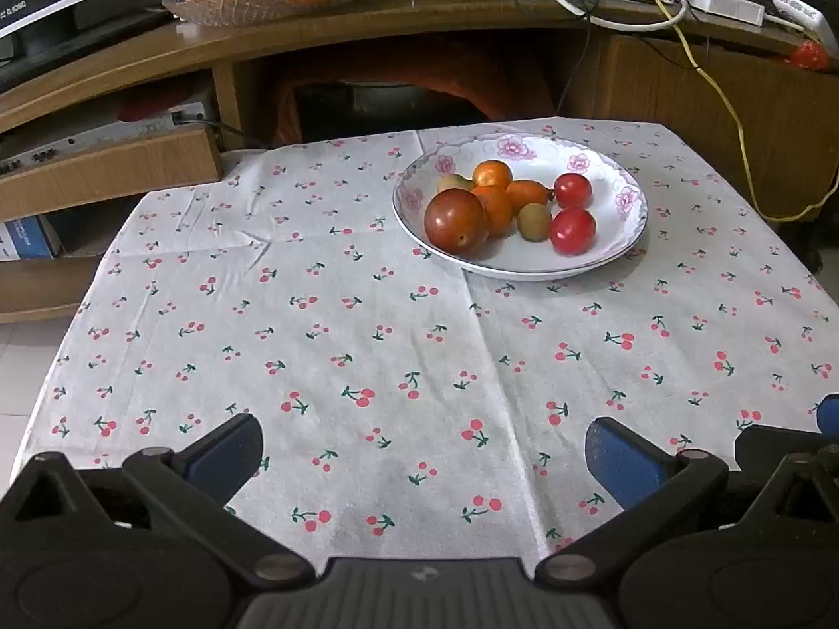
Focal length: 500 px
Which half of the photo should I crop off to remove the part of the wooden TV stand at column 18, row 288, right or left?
Left

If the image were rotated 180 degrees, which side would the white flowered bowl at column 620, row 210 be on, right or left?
Left

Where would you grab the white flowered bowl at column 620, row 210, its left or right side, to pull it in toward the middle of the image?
Left

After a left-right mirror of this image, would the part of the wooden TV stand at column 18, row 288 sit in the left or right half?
Right

